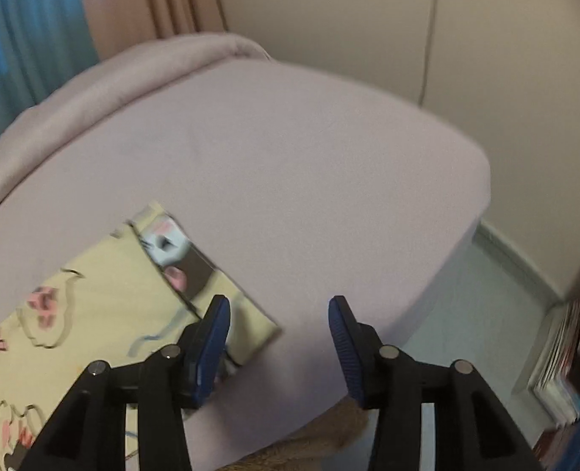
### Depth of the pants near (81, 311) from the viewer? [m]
It's 0.142 m away.

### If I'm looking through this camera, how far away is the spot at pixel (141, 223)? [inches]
Looks like 7.6 in.

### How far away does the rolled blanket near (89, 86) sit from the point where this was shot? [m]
Maybe 0.415 m.

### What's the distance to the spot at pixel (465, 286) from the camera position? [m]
Close to 0.650 m.

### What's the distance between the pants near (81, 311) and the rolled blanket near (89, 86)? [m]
Somewhere around 0.604 m.

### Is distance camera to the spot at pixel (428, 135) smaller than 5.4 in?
No.

